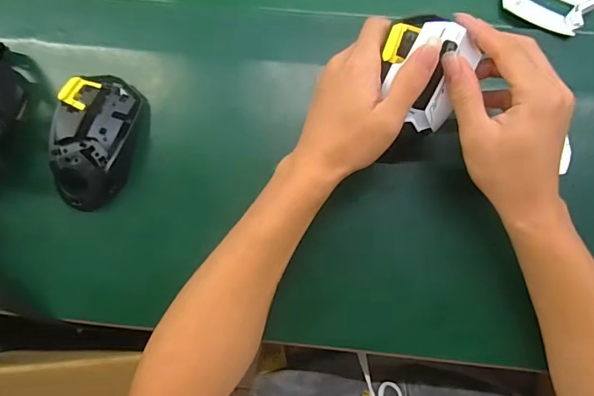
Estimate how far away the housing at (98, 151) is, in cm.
40.0
